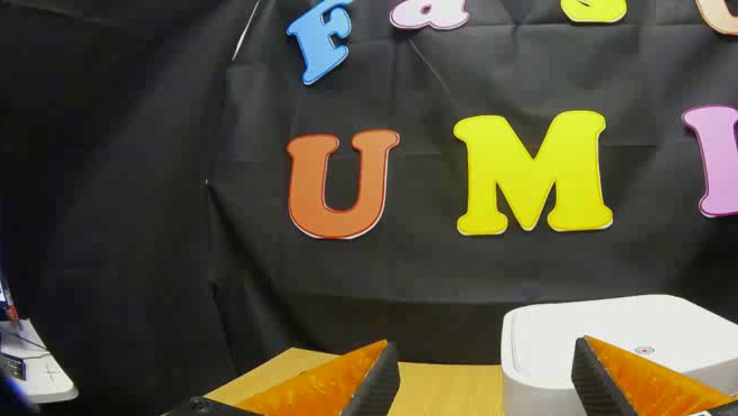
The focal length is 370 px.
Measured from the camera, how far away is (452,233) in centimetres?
76.1

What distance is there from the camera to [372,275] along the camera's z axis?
82.2 centimetres

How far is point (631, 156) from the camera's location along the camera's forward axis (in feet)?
1.974

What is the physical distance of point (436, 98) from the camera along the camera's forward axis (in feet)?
2.603

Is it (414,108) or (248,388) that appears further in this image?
(414,108)

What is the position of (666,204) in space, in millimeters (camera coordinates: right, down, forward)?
(614, -3, 559)

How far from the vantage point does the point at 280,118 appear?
0.952 meters

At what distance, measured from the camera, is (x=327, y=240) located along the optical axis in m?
0.865

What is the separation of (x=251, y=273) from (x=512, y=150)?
75.6cm

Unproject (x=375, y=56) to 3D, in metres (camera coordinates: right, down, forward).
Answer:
(-0.007, -0.443, 0.869)

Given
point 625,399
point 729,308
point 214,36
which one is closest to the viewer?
point 625,399

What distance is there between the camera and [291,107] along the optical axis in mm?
944

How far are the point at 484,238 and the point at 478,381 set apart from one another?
35.1 centimetres

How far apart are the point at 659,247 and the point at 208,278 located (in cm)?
112.7

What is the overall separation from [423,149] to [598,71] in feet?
1.534

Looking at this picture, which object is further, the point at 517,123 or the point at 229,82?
the point at 229,82

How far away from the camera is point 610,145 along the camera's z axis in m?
0.624

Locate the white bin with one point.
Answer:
[632,339]
